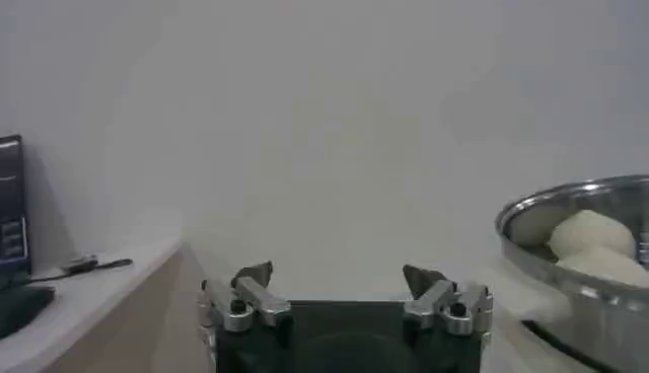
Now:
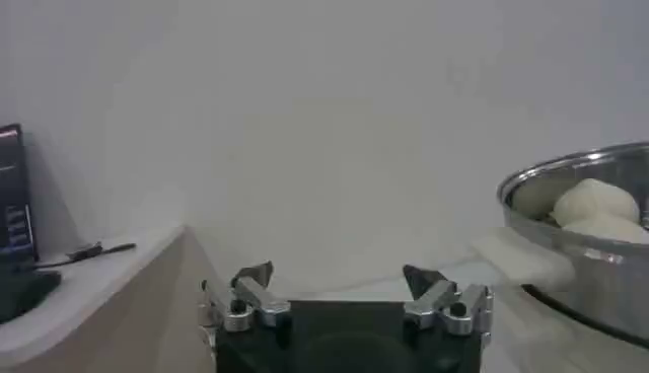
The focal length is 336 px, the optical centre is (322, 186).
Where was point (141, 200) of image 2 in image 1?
[139, 214]
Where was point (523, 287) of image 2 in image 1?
[523, 322]
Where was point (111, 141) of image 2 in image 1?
[111, 154]
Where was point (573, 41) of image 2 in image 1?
[570, 71]
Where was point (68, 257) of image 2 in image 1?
[63, 271]
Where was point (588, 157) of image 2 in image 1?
[584, 188]
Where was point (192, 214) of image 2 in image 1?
[189, 229]
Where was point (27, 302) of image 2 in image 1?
[19, 320]
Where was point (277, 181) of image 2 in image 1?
[276, 199]
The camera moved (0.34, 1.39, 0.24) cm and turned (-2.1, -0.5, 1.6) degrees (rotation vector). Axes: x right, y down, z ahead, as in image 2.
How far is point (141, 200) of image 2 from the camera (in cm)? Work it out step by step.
Same point in image 1: (139, 214)
Lens distortion: small
With the camera's turn undone = (139, 214) rotated by (2.1, 0.5, -1.6) degrees = (144, 207)
Shift in y = 207 - 200 = 7 px, too small to triangulate
Depth by eye ≈ 65.1 cm
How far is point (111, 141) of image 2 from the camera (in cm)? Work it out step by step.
Same point in image 1: (111, 154)
Lens distortion: small
With the camera's turn undone = (111, 154) rotated by (2.1, 0.5, -1.6) degrees = (113, 148)
Shift in y = 148 - 141 = 7 px, too small to triangulate
Depth by eye ≈ 62.5 cm
